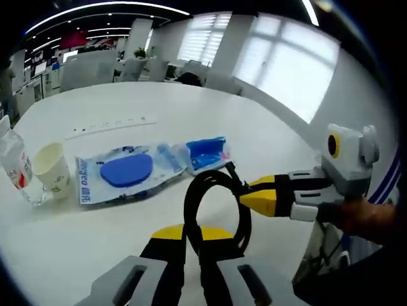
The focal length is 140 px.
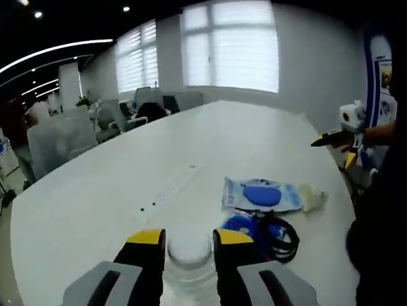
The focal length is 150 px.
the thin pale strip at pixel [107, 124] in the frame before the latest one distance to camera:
0.342m
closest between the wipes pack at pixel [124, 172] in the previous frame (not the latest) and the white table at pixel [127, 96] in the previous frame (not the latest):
The wipes pack
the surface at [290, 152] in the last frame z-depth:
0.612m
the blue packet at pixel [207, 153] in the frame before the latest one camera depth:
0.346m
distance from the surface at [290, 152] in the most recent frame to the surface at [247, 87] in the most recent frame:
1.868m
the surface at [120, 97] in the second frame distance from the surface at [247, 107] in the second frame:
3.980m
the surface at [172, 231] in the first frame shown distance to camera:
0.089m
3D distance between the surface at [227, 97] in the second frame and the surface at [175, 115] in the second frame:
1.473m
